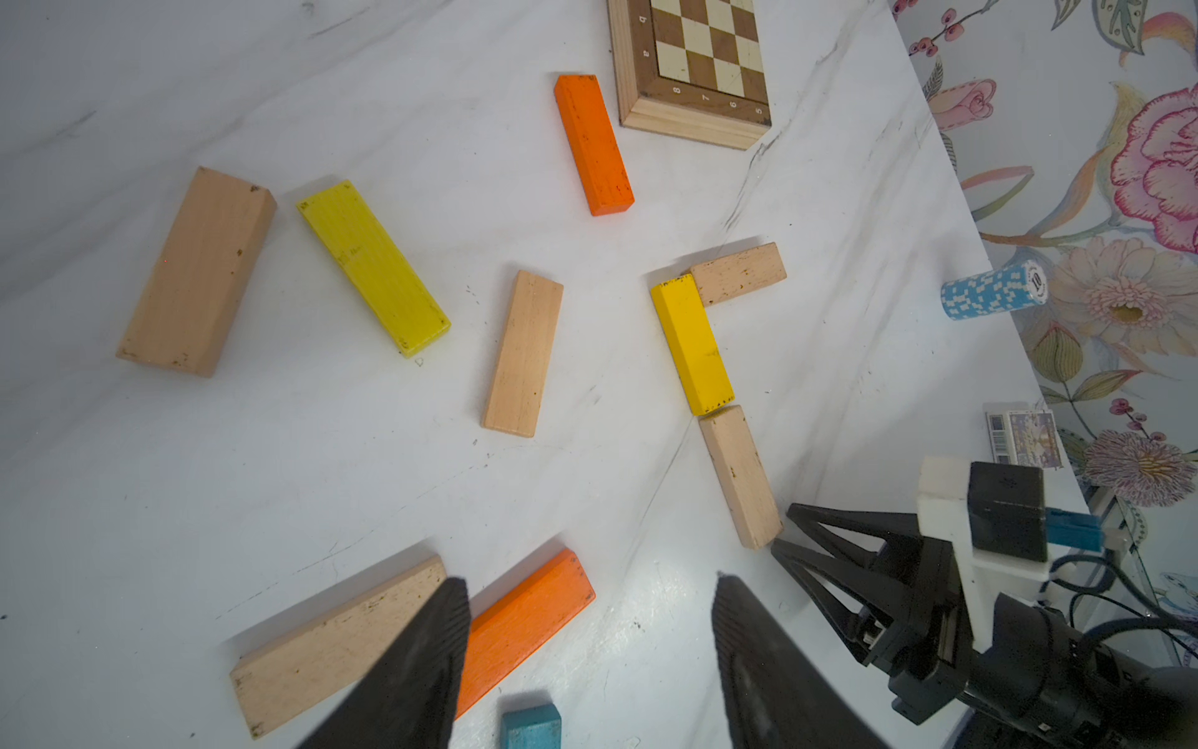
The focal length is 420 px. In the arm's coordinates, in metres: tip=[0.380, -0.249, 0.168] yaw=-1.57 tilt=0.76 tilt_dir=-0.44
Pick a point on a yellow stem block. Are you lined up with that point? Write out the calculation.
Yellow stem block: at (343, 222)
Going straight down, the gripper lands at: (489, 516)
Gap right in the image ≈ -0.084 m
Gap up in the image ≈ 0.141 m
Image right, in the arm's axes = (cos(yaw), sin(yaw)) = (cos(-1.57), sin(-1.57)) = (0.001, -1.000)
Image up, in the arm's axes = (-sin(yaw), cos(yaw)) = (1.000, 0.001)
Move = gap right * image right + gap up * image up = -0.084 * (0.001, -1.000) + 0.141 * (1.000, 0.001) = (0.141, 0.084) m
New position = tip + move = (0.380, -0.249) + (0.141, 0.084) = (0.521, -0.165) m
Distance to move = sqrt(0.141^2 + 0.084^2) = 0.164 m
Lined up (within 0.02 m)? 0.164 >= 0.02, so no
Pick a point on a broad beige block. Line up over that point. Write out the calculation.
Broad beige block: at (318, 659)
Going straight down, the gripper lands at: (489, 516)
Gap right in the image ≈ -0.074 m
Gap up in the image ≈ -0.052 m
Image right, in the arm's axes = (cos(yaw), sin(yaw)) = (cos(-1.57), sin(-1.57)) = (0.001, -1.000)
Image up, in the arm's axes = (-sin(yaw), cos(yaw)) = (1.000, 0.001)
Move = gap right * image right + gap up * image up = -0.074 * (0.001, -1.000) + (-0.052) * (1.000, 0.001) = (-0.052, 0.074) m
New position = tip + move = (0.380, -0.249) + (-0.052, 0.074) = (0.328, -0.175) m
Distance to move = sqrt((-0.052)^2 + 0.074^2) = 0.090 m
Lined up already (within 0.02 m)? 0.090 >= 0.02, so no
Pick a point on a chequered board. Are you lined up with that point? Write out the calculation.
Chequered board: at (705, 32)
Going straight down, the gripper lands at: (489, 516)
Gap right in the image ≈ 0.138 m
Gap up in the image ≈ 0.323 m
Image right, in the arm's axes = (cos(yaw), sin(yaw)) = (cos(-1.57), sin(-1.57)) = (0.001, -1.000)
Image up, in the arm's axes = (-sin(yaw), cos(yaw)) = (1.000, 0.001)
Move = gap right * image right + gap up * image up = 0.138 * (0.001, -1.000) + 0.323 * (1.000, 0.001) = (0.323, -0.138) m
New position = tip + move = (0.380, -0.249) + (0.323, -0.138) = (0.703, -0.387) m
Distance to move = sqrt(0.323^2 + (-0.138)^2) = 0.351 m
Lined up (within 0.02 m)? 0.351 >= 0.02, so no
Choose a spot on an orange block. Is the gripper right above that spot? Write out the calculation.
Orange block: at (580, 97)
Going straight down, the gripper lands at: (489, 516)
Gap right in the image ≈ 0.045 m
Gap up in the image ≈ 0.252 m
Image right, in the arm's axes = (cos(yaw), sin(yaw)) = (cos(-1.57), sin(-1.57)) = (0.001, -1.000)
Image up, in the arm's axes = (-sin(yaw), cos(yaw)) = (1.000, 0.001)
Move = gap right * image right + gap up * image up = 0.045 * (0.001, -1.000) + 0.252 * (1.000, 0.001) = (0.252, -0.045) m
New position = tip + move = (0.380, -0.249) + (0.252, -0.045) = (0.632, -0.294) m
Distance to move = sqrt(0.252^2 + (-0.045)^2) = 0.256 m
Lined up (within 0.02 m)? 0.256 >= 0.02, so no
